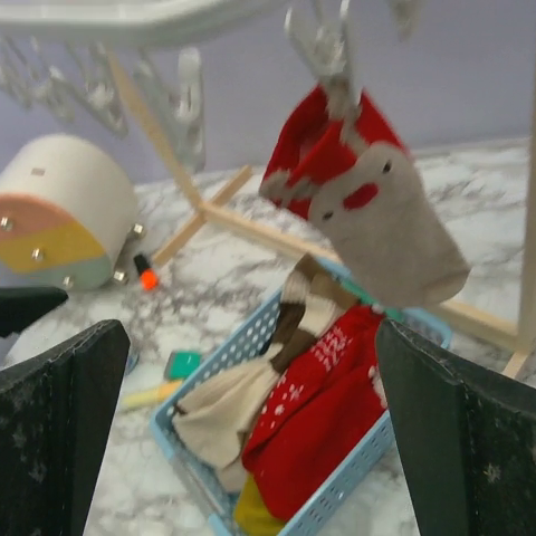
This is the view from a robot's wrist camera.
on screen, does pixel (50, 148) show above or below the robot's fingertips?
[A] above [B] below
A
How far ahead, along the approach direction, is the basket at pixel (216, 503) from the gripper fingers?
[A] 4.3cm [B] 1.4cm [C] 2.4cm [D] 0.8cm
C
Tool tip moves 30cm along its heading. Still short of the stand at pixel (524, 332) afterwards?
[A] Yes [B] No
B
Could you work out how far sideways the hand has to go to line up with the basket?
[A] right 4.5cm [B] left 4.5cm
B
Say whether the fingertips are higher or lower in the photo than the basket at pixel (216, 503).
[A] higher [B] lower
A
